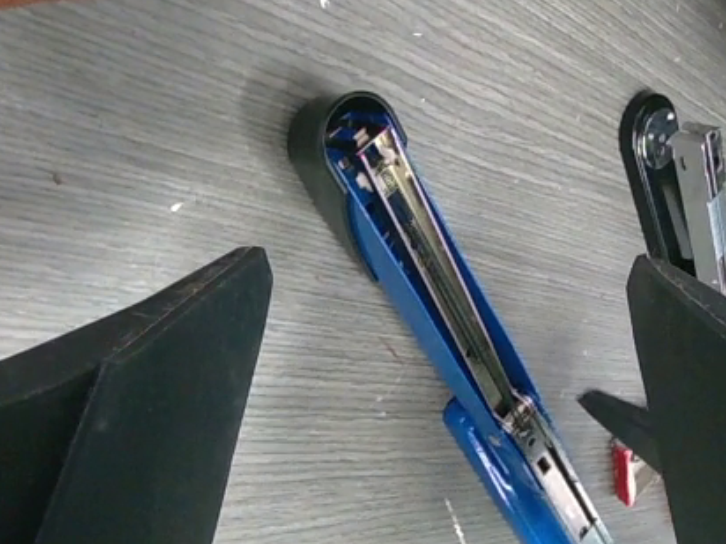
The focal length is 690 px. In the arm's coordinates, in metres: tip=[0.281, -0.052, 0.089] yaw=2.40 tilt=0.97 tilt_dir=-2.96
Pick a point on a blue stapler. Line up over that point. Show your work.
Blue stapler: pixel (348, 155)
Going straight down, the gripper lands at: (276, 208)
Gap right in the image ≈ 0.010 m
Gap up in the image ≈ 0.017 m
Image right, in the arm's axes = (cos(yaw), sin(yaw)) = (cos(2.40), sin(2.40)) = (-0.737, 0.675)
Image up, in the arm's axes = (-sin(yaw), cos(yaw)) = (-0.675, -0.737)
Move = gap right * image right + gap up * image up = 0.010 * (-0.737, 0.675) + 0.017 * (-0.675, -0.737) = (-0.019, -0.006) m
Goal = tip + move = (0.281, -0.052) + (-0.019, -0.006) = (0.262, -0.058) m
Length of the move = sqrt((-0.019)^2 + (-0.006)^2) = 0.01992 m
Already lined up (within 0.02 m)? 0.01992 < 0.02, so yes
